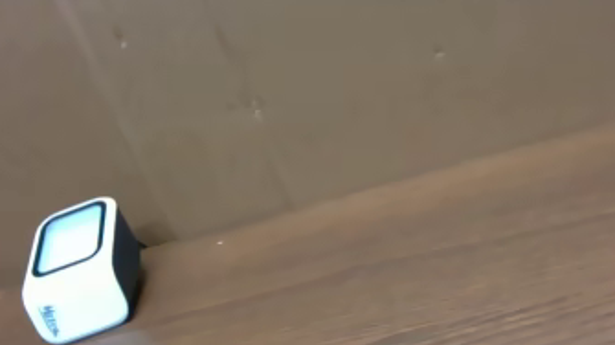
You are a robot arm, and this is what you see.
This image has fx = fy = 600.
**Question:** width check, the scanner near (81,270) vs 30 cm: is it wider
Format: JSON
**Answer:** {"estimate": false}

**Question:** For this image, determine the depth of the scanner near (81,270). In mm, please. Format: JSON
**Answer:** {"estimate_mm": 540}

